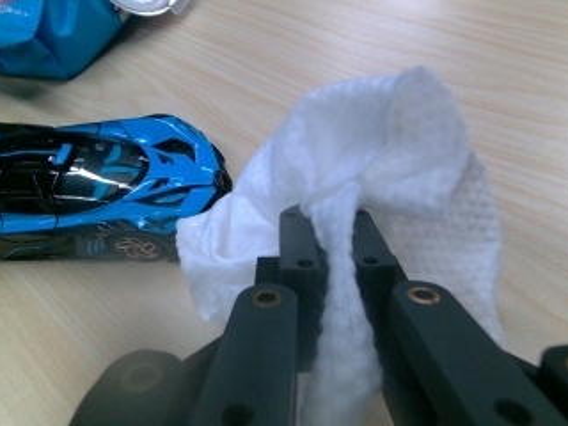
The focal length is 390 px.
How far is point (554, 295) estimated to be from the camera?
0.14 m

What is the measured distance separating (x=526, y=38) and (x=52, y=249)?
280 mm

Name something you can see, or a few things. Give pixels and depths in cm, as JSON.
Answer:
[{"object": "white wipe", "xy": [389, 141], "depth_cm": 9.0}]

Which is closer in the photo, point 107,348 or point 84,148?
point 107,348

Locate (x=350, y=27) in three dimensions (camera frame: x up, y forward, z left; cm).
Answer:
(12.3, 25.5, -4.4)

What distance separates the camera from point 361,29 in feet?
0.83

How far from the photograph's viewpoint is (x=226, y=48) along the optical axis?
0.26 meters

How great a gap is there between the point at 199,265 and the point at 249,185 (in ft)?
0.08

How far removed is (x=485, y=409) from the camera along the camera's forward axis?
0.04 meters

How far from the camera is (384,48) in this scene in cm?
23.7

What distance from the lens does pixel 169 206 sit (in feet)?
0.51

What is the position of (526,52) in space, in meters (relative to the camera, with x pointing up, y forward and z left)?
(0.093, 0.222, -0.141)

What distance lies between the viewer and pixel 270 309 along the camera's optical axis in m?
0.06

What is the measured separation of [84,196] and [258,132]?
0.09 meters

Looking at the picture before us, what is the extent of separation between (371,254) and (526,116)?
16.6 cm

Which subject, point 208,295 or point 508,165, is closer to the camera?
point 208,295

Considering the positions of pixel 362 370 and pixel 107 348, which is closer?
pixel 362 370

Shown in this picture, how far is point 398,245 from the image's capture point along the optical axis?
0.328 feet
